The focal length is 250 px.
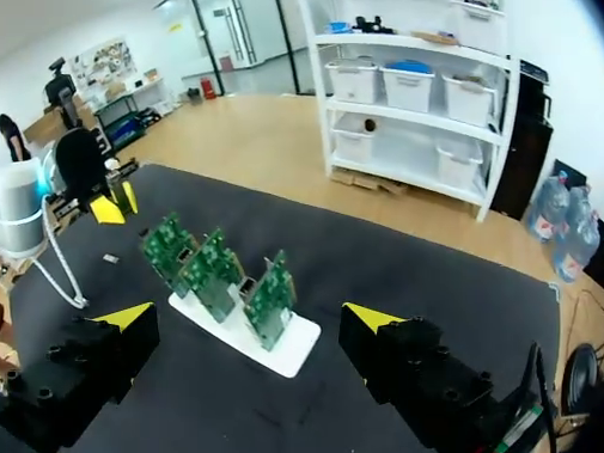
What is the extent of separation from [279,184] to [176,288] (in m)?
1.553

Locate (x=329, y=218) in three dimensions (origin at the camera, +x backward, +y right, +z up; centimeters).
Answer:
(-45.4, 5.0, 1.5)

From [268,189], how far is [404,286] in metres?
1.525

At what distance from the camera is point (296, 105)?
2.968 metres

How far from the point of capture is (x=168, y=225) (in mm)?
271

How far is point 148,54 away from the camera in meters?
3.103

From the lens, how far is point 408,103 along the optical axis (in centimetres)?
116.4

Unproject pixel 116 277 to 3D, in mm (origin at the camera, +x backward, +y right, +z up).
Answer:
(-392, -359, -107)

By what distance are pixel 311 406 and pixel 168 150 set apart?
2.986 metres

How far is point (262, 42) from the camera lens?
2.994 metres

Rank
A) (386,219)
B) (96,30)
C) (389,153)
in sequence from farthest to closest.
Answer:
(96,30), (389,153), (386,219)

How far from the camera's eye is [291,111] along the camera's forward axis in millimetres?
2833

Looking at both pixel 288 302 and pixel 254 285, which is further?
pixel 288 302

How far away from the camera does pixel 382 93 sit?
4.303 feet

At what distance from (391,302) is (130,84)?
479.2 centimetres

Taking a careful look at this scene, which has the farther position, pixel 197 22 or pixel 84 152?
pixel 197 22

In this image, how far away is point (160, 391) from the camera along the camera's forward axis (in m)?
0.246

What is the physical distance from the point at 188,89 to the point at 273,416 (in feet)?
17.153

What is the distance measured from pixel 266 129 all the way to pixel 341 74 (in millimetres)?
1444

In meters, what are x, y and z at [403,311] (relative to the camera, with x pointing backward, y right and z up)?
(-0.314, 0.143, -0.115)

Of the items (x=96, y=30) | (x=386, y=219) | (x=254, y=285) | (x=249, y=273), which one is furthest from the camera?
(x=96, y=30)

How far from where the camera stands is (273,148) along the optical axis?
2.205m

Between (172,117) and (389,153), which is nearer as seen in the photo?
(389,153)
